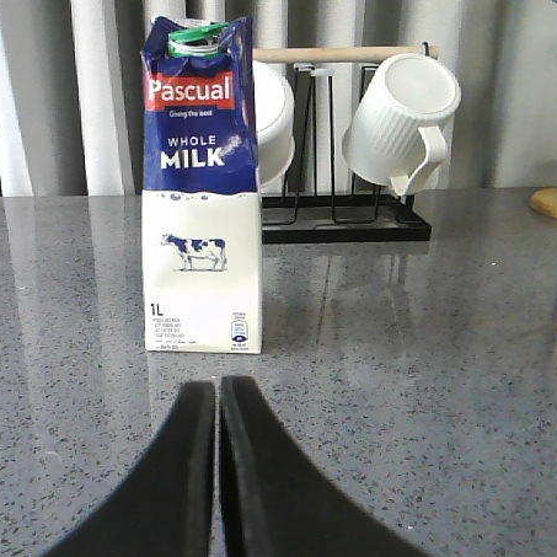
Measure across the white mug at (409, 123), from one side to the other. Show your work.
True size ≈ 8.5 cm
Edges: (361, 100), (446, 142)
Apparent size = sqrt((446 - 361)^2 + (142 - 100)^2) = 95 px
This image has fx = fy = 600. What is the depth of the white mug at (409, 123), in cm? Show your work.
Distance from the camera = focal length * true size / apparent size = 600 * 8.5 / 95 = 53.7 cm
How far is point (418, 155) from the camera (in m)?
0.54
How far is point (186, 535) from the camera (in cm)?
6.7
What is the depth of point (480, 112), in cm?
76.4
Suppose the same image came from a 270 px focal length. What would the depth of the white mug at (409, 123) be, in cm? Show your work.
Distance from the camera = focal length * true size / apparent size = 270 * 8.5 / 95 = 24.2 cm
